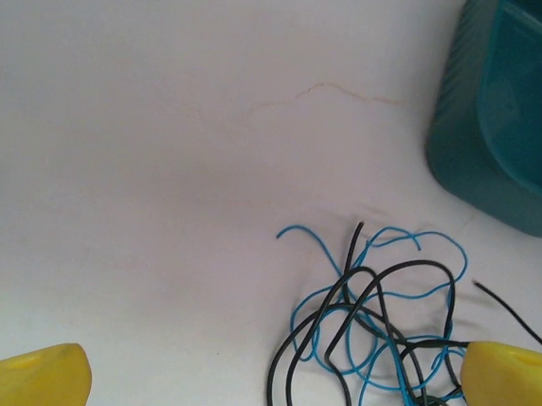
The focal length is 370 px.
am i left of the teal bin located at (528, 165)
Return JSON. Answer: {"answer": true}
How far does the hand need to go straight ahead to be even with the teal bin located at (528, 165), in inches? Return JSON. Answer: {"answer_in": 9.5}
